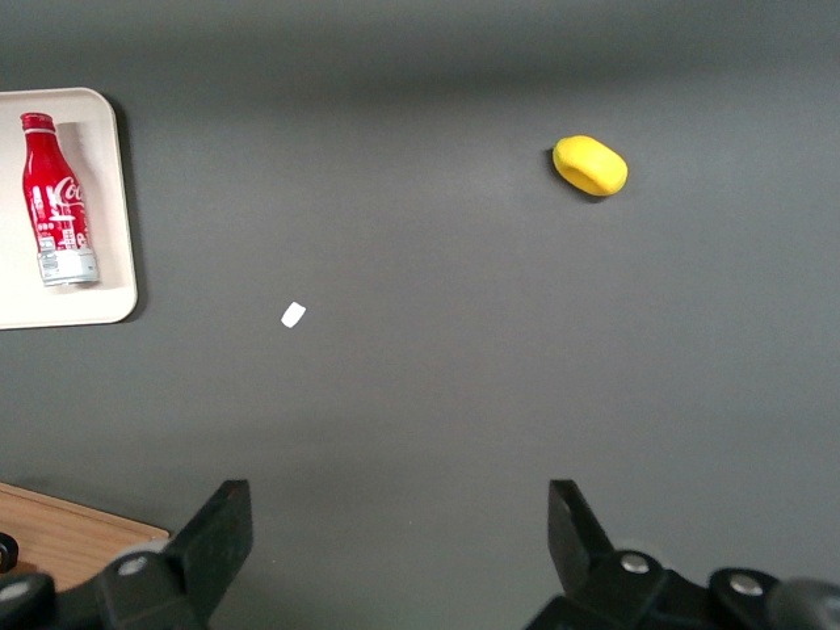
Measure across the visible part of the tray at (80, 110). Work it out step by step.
True size ≈ 27.1 cm
Opposite edges: (68, 88), (68, 324)
Apparent size = 324 − 88 = 236 px
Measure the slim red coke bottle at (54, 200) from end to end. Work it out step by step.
True size ≈ 18.7 cm
Opposite edges: (36, 113), (71, 282)
Apparent size = √((71 − 36)² + (282 − 113)²) = 173 px
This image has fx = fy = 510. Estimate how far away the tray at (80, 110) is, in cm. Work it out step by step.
Distance = focal length × true size / apparent size = 510 × 27.1 / 236 = 58.6 cm
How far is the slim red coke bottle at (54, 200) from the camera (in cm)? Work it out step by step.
Distance = focal length × true size / apparent size = 510 × 18.7 / 173 = 55.1 cm
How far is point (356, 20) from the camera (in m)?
0.566
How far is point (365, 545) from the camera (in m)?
0.625
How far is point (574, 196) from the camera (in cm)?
58.4
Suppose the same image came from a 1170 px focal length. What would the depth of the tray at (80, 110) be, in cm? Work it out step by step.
Distance = focal length × true size / apparent size = 1170 × 27.1 / 236 = 134.4 cm
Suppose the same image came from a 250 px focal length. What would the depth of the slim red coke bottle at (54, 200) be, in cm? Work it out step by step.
Distance = focal length × true size / apparent size = 250 × 18.7 / 173 = 27.0 cm
